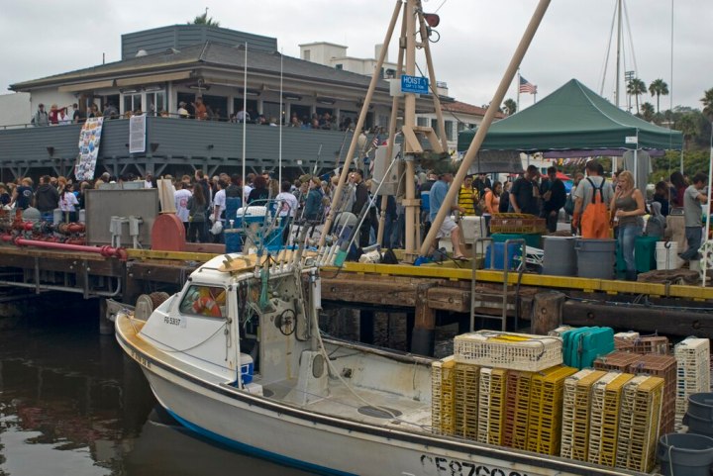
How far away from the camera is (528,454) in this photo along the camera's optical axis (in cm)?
686

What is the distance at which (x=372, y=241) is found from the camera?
51.6 ft

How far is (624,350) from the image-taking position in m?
8.10

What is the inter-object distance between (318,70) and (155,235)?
63.6 feet

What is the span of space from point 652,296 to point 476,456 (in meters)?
3.90

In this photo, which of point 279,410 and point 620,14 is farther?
point 620,14

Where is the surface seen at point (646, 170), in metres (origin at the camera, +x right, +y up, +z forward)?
(4.43, 1.03, 12.83)

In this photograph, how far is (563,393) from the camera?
6.90 metres

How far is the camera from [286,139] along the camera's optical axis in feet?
96.5

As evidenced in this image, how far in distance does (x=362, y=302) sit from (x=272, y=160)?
17.4 meters

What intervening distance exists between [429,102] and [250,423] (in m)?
27.0

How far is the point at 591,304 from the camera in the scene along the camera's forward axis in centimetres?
1008

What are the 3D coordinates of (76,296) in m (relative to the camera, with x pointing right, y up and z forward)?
(-6.49, -1.36, 19.45)

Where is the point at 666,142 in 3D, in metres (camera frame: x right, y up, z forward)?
(4.74, 1.45, 12.79)

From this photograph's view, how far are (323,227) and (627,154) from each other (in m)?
4.75

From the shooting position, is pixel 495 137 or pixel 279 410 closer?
pixel 279 410

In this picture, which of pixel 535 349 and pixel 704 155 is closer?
pixel 535 349

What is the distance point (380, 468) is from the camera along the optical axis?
796 cm

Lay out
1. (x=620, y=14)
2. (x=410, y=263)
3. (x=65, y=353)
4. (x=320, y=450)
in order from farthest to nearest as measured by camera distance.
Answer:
(x=620, y=14), (x=65, y=353), (x=410, y=263), (x=320, y=450)

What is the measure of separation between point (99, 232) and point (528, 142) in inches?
348

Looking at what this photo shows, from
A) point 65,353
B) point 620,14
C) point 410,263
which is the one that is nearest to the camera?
point 410,263

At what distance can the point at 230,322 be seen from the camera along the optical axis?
9.16 m

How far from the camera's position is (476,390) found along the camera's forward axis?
24.0 feet
